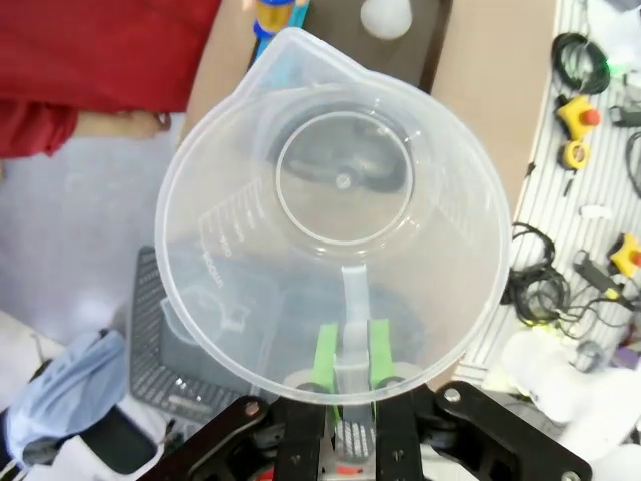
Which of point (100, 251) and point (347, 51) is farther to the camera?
point (100, 251)

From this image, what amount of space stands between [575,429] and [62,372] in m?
1.656

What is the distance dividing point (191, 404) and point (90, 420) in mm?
1004

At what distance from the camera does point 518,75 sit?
53.2 centimetres

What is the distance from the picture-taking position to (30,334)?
1.714 metres

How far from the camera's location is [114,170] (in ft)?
4.922

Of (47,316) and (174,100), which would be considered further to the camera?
(47,316)

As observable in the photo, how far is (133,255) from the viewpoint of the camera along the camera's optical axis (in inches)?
62.29

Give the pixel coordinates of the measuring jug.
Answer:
(336, 200)

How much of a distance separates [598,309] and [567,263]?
17.0cm

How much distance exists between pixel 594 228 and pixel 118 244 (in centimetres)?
186.4

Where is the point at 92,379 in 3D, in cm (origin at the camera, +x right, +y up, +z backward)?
(-97.6, -56.3, -125.3)

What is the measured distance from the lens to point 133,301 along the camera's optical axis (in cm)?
50.5

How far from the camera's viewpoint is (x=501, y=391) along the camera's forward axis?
0.794 metres

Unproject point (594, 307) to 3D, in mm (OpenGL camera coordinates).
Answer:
(687, -154, -732)

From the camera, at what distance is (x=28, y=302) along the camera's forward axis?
1681mm

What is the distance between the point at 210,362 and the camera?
2.145ft

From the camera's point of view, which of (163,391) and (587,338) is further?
(587,338)
